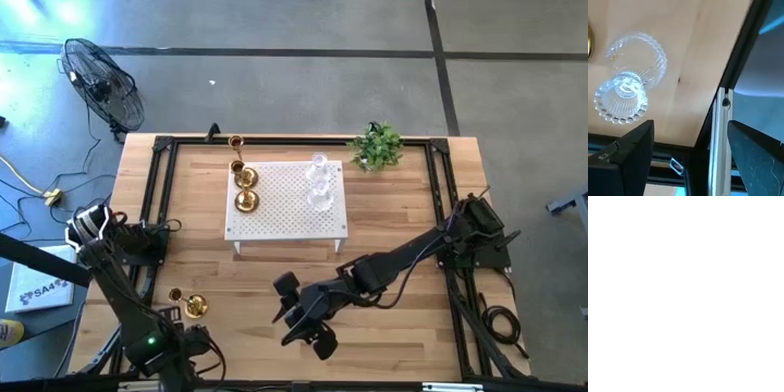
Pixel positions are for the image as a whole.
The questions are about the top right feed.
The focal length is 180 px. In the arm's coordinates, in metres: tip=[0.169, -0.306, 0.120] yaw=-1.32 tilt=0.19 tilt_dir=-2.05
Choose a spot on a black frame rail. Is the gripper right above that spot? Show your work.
Black frame rail: pixel (737, 64)
Spot straight below the gripper: (669, 71)
Offset right in the image ~ 0.083 m
Offset up in the image ~ 0.006 m
Image right, in the arm's axes = (cos(yaw), sin(yaw)) = (cos(-1.32), sin(-1.32)) = (0.248, -0.969)
Image up, in the arm's axes = (-sin(yaw), cos(yaw)) = (0.969, 0.248)
Move = offset right * image right + offset up * image up = 0.083 * (0.248, -0.969) + 0.006 * (0.969, 0.248) = (0.026, -0.079) m
Goal = tip + move = (0.169, -0.306) + (0.026, -0.079) = (0.195, -0.385) m
Length of the move = sqrt(0.026**2 + (-0.079)**2) = 0.083 m
Lined up (within 0.02 m)? 0.083 >= 0.02, so no
